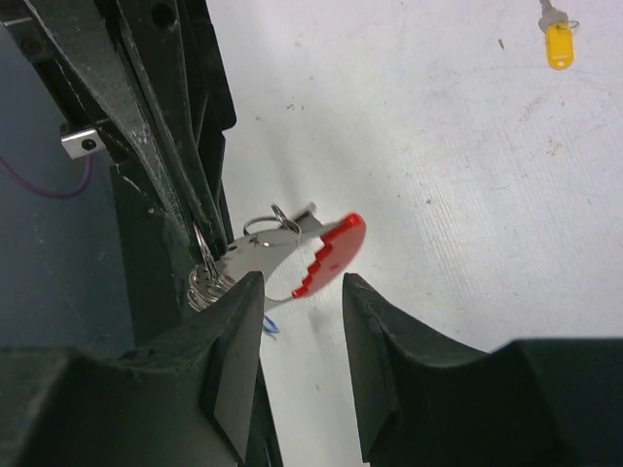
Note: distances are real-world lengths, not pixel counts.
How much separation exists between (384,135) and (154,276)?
12.82 inches

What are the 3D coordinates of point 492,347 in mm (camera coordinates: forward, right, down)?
(354, 170, 108)

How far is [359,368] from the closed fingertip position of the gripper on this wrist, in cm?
5.3

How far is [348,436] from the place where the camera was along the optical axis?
37.7 centimetres

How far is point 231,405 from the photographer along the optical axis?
0.283 feet

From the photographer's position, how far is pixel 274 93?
0.472 meters

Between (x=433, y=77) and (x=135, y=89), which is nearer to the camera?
(x=135, y=89)

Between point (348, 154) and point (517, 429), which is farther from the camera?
point (348, 154)

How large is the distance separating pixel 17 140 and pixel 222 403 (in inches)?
27.90

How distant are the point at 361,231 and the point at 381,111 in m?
0.286

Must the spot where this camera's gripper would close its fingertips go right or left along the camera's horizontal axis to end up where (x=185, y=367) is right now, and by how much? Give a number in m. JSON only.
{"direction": "left", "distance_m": 0.016}

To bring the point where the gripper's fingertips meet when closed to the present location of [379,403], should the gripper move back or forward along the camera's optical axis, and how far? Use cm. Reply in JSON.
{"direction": "back", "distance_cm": 7.3}

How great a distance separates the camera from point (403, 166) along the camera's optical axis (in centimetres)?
40.8

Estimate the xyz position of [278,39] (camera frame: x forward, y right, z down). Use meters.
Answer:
(0.485, -0.039, -0.246)

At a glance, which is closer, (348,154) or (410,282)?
(410,282)

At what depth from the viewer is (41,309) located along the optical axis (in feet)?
1.722

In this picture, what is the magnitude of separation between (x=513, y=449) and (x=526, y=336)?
369mm

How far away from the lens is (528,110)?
0.381m

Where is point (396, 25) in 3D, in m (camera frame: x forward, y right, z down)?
(0.439, 0.101, -0.239)

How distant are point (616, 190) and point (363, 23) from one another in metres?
0.319

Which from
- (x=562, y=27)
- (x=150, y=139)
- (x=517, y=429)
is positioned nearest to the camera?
(x=517, y=429)

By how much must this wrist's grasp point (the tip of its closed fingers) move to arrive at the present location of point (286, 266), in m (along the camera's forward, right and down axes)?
(0.279, -0.023, 0.019)

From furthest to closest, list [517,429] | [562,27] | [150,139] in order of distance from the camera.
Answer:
[562,27] > [150,139] > [517,429]

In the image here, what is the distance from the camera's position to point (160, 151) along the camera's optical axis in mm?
127

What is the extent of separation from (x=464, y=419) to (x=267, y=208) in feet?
1.352

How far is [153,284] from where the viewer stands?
47.7 centimetres

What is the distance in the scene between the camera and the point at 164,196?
12.7cm
